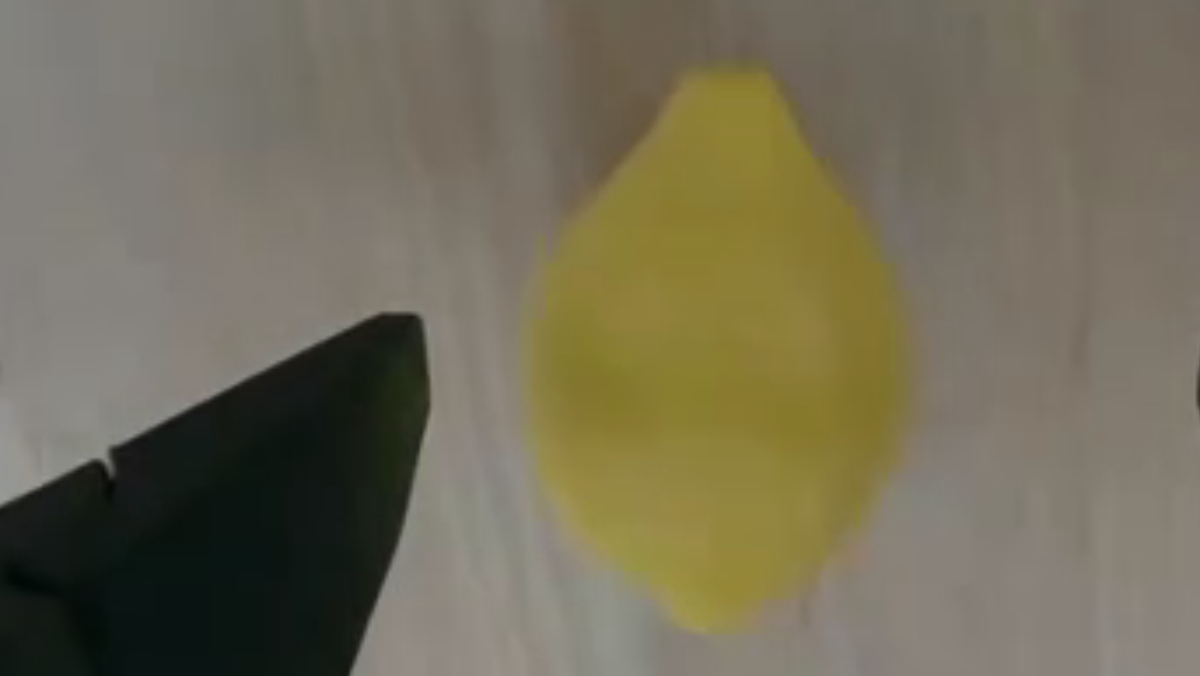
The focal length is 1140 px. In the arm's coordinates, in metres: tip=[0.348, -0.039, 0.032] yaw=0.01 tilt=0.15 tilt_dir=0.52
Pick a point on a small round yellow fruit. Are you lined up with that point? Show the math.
Small round yellow fruit: at (715, 348)
Where the gripper would land: (812, 342)
Error right in the picture ≈ -0.010 m
Error up in the picture ≈ 0.000 m
Picture right, in the arm's axes = (cos(yaw), sin(yaw)) = (cos(0.01), sin(0.01)) = (1.000, 0.010)
Picture up, in the arm's axes = (-sin(yaw), cos(yaw)) = (-0.010, 1.000)
Move = error right × picture right + error up × picture up = -0.010 × (1.000, 0.010) + 0.000 × (-0.010, 1.000) = (-0.010, 0.000) m
Target = tip + move = (0.348, -0.039) + (-0.010, 0.000) = (0.338, -0.039) m
Length of the move = √((-0.010)² + 0.000²) = 0.010 m
Lined up (within 0.02 m)? 0.010 < 0.02, so yes
